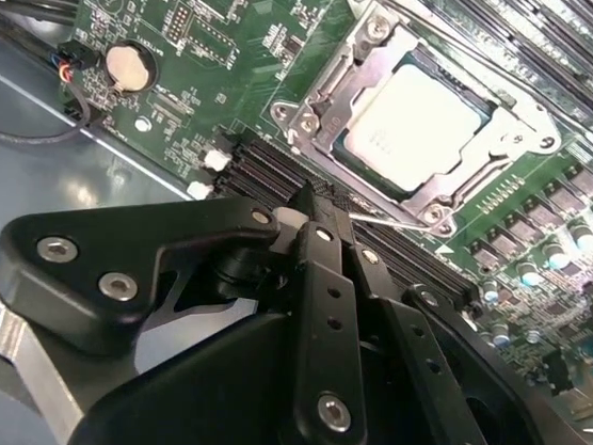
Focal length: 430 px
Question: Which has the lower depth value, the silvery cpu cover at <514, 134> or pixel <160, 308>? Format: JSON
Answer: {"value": "pixel <160, 308>"}

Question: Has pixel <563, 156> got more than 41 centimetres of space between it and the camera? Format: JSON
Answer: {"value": false}

